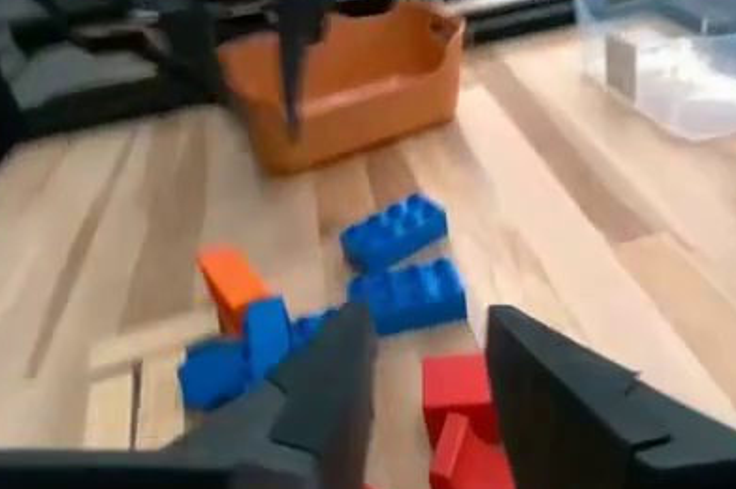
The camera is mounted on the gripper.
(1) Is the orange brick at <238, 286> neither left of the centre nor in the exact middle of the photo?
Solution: no
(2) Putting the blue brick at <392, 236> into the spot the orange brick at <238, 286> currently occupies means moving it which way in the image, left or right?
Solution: left
